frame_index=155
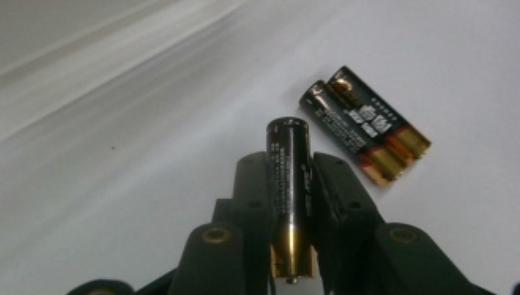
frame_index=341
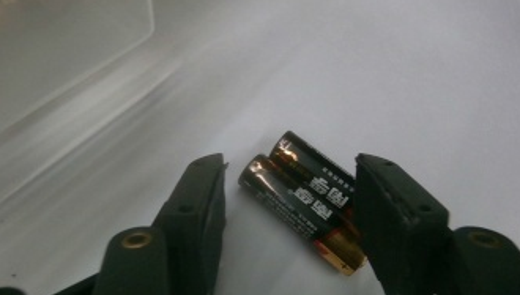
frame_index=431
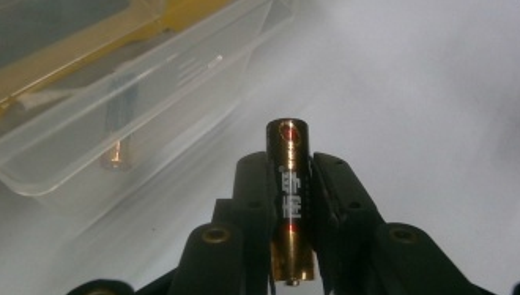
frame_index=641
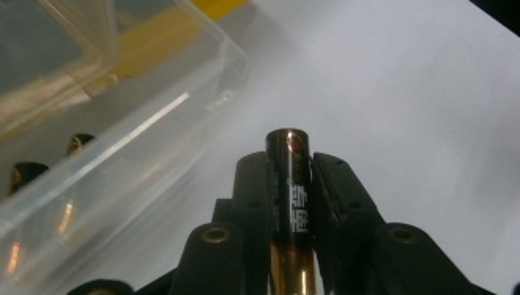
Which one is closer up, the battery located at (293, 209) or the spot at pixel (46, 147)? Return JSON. {"value": "battery located at (293, 209)"}
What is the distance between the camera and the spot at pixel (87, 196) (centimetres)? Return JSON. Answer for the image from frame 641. {"value_cm": 9}
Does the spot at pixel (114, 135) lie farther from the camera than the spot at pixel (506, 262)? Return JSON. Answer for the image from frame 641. {"value": false}
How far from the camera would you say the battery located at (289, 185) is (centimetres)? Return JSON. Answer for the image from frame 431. {"value_cm": 9}
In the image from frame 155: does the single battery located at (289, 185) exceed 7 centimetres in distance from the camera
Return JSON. {"value": true}
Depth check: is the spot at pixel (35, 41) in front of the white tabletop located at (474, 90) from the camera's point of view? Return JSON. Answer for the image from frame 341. {"value": true}
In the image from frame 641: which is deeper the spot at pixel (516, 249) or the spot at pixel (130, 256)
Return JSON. {"value": "spot at pixel (516, 249)"}
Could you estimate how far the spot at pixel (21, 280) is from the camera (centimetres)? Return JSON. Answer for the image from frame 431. {"value_cm": 15}
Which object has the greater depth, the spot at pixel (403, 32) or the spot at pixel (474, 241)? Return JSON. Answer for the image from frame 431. {"value": "spot at pixel (403, 32)"}
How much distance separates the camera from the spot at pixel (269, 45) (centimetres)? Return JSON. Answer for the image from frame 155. {"value_cm": 16}
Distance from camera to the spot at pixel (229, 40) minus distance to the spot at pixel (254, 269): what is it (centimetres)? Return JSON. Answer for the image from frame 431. {"value_cm": 4}
